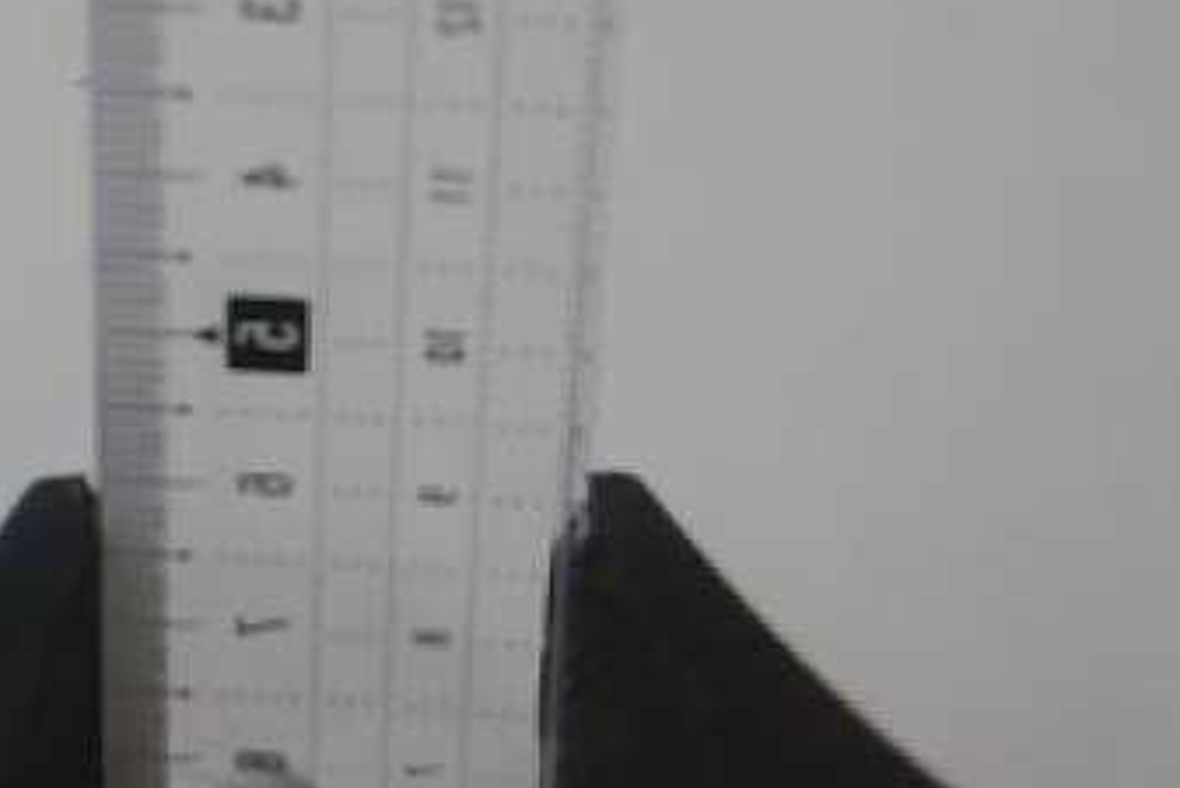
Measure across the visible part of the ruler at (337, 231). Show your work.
Real size ≈ 3.0 cm
Endpoints: (96, 231), (597, 231)
Size in the image = 597 − 96 = 501 px
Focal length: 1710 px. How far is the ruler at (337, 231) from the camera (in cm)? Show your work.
Depth = focal length × real size ÷ size in the image = 1710 × 3.0 ÷ 501 = 10.2 cm
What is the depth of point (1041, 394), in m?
0.345
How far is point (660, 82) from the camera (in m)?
0.427
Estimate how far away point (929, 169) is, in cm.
39.9
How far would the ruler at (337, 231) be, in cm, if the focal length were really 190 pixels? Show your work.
Depth = focal length × real size ÷ size in the image = 190 × 3.0 ÷ 501 = 1.1 cm
